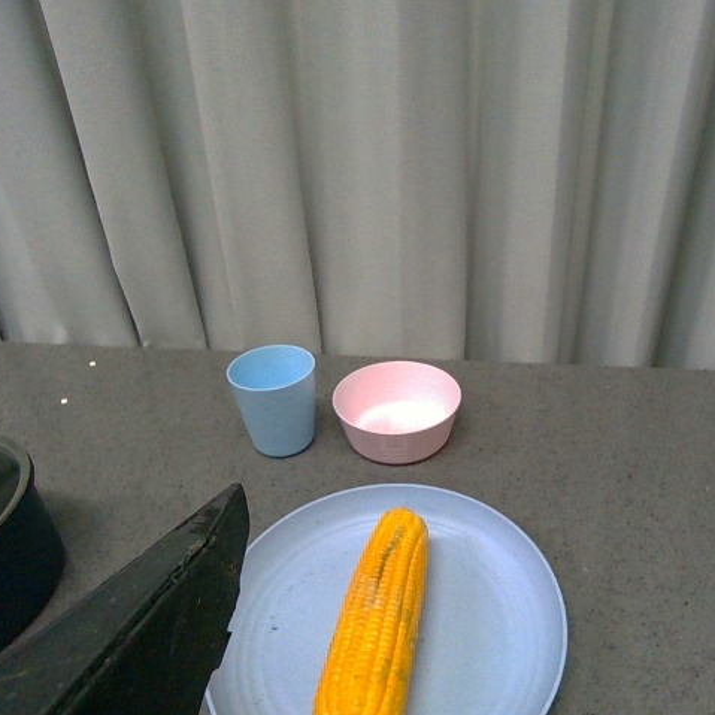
The approach depth from the fingertips to the corn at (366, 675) is about 11cm.
In the end effector frame, the vertical misalignment between the approach axis and the corn is 23cm down.
The left/right gap between the gripper fingers and the corn measures 4cm left.
